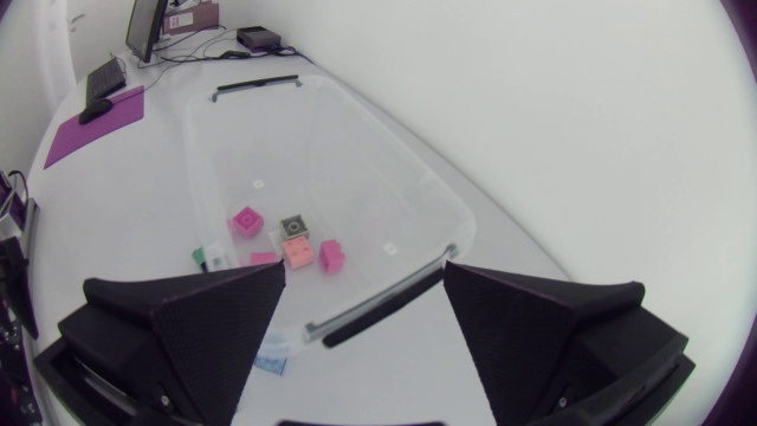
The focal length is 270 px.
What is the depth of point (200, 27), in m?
1.501
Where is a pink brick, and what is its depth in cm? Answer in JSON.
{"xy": [298, 252], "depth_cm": 32.3}
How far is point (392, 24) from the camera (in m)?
0.546
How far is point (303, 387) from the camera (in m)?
0.232
